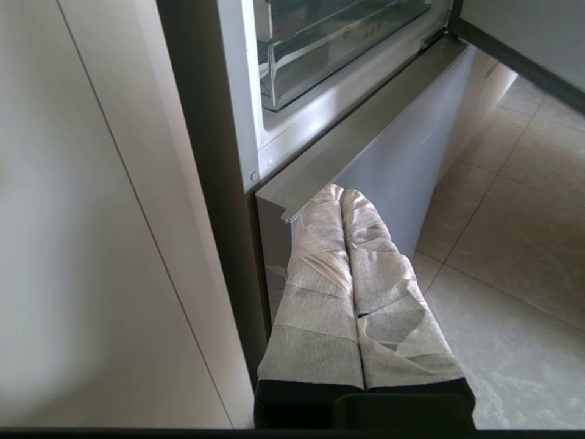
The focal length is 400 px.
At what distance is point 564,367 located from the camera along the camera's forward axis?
109.8 cm

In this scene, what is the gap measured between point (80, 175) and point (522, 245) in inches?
59.15

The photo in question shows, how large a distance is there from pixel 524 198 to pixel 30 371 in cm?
172.3

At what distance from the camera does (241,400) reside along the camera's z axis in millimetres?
749

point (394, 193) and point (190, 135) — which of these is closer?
point (190, 135)

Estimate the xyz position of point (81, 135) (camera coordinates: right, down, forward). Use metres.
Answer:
(-0.142, -0.057, 0.275)

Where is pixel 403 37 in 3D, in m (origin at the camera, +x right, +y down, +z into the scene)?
(0.169, -0.277, 0.607)

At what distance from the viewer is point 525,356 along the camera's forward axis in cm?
112.6

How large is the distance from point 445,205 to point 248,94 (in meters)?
1.370

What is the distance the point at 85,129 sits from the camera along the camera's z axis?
10.83 inches

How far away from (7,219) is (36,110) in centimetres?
7.2

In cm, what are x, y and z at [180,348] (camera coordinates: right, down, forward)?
(-13.7, 15.8, 49.4)

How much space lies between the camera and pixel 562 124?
1.945 metres

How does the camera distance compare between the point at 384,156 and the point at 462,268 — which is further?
the point at 462,268

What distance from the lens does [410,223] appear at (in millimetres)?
953

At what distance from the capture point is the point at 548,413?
1.016 m

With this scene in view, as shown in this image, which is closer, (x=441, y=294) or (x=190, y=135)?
(x=190, y=135)

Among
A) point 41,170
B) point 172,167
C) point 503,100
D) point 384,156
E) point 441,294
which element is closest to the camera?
point 41,170

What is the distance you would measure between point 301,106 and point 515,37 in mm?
462

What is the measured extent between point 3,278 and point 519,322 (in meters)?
1.316

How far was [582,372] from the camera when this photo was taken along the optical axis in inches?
42.70

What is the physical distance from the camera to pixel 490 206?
5.136 feet

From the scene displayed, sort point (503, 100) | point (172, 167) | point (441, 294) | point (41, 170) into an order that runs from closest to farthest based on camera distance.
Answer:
point (41, 170)
point (172, 167)
point (441, 294)
point (503, 100)
